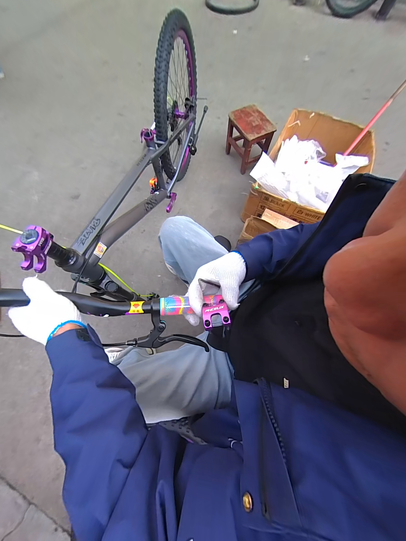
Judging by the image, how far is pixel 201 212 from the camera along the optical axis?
1.16m

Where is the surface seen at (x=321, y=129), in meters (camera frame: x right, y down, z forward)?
(0.642, -0.764, 0.988)

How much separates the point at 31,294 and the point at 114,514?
1.038ft

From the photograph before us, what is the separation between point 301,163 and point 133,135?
1156 mm

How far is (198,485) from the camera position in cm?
18.6

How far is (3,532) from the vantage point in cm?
68.2

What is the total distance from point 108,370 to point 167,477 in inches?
5.98

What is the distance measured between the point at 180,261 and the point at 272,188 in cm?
62.5

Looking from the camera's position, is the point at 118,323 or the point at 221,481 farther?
the point at 118,323

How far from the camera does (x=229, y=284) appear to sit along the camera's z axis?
1.045 feet

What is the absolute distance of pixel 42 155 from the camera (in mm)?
1278

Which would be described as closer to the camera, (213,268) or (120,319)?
(213,268)

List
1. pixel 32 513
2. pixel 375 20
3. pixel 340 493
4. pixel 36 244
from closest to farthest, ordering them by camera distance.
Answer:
pixel 340 493
pixel 36 244
pixel 32 513
pixel 375 20

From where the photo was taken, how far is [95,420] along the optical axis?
22.9 centimetres

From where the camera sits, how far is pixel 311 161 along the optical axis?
97.5cm

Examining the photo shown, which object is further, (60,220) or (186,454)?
(60,220)

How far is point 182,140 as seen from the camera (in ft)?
3.56

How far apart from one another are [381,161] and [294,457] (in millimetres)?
1779

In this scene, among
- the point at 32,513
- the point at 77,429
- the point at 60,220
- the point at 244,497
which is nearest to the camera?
the point at 244,497

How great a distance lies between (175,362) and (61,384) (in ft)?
0.92

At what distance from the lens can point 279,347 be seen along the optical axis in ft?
0.88

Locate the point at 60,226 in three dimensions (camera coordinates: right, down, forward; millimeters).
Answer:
(-874, -273, 1122)

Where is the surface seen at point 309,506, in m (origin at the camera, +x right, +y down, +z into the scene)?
(0.075, 0.168, 0.129)
